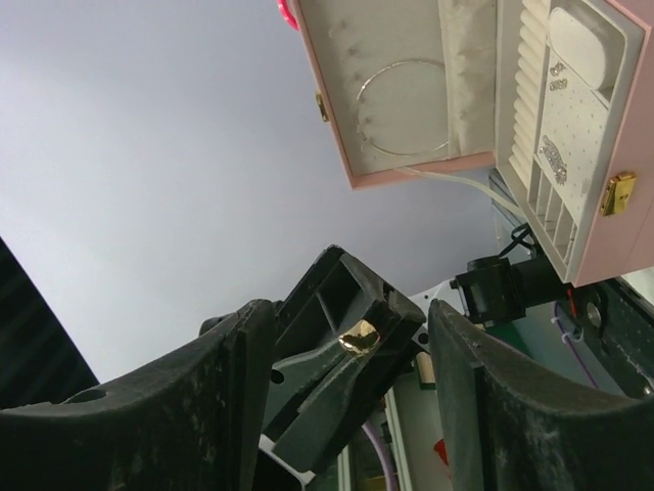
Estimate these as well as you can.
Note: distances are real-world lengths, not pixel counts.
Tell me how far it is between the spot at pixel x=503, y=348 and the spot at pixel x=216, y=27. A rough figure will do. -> about 29 inches
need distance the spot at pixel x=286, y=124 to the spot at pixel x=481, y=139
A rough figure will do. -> about 15 inches
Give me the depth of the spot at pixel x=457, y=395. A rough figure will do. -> about 3 inches
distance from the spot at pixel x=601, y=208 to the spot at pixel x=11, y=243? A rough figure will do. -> about 38 inches
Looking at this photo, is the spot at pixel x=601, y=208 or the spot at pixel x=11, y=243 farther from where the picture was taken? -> the spot at pixel x=11, y=243
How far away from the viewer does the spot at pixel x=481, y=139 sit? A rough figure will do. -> about 19 inches
